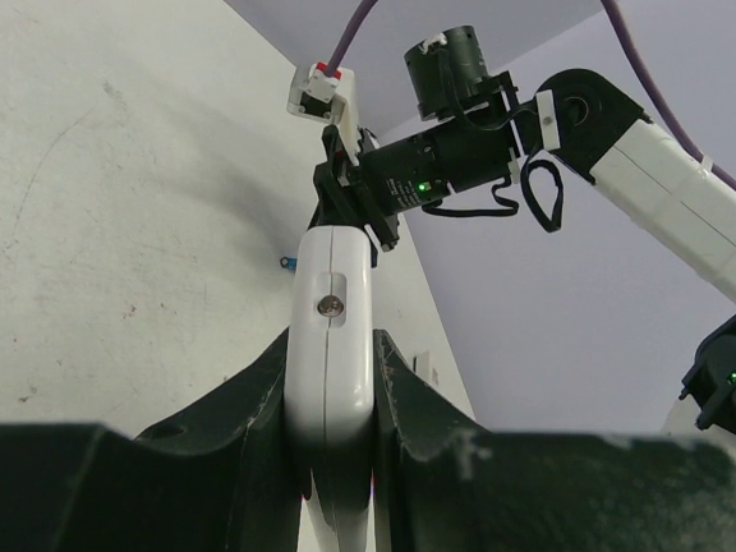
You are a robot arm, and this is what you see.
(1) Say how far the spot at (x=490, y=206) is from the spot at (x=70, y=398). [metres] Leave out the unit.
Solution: 0.736
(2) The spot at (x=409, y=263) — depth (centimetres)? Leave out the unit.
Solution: 83.4
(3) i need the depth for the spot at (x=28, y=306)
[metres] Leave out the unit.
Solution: 0.242
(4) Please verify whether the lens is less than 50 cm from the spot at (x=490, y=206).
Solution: no
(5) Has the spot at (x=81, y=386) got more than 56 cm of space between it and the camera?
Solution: no
